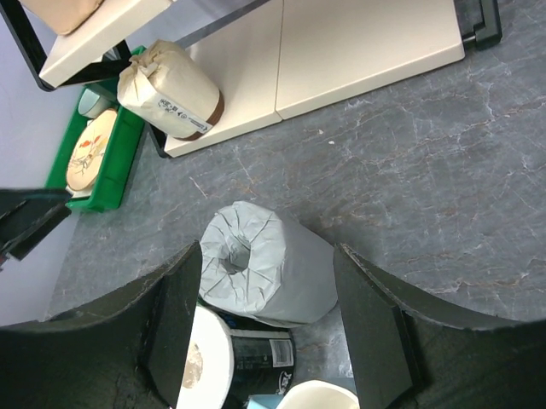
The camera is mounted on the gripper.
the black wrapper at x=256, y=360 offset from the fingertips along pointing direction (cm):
0.6
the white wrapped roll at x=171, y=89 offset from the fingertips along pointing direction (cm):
32.8
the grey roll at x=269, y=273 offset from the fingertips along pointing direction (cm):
5.1
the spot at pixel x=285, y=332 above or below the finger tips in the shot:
below
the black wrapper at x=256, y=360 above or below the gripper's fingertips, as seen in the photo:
below
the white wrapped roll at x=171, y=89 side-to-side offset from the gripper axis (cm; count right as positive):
-13.1
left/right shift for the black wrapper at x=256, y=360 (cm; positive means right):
-1.2
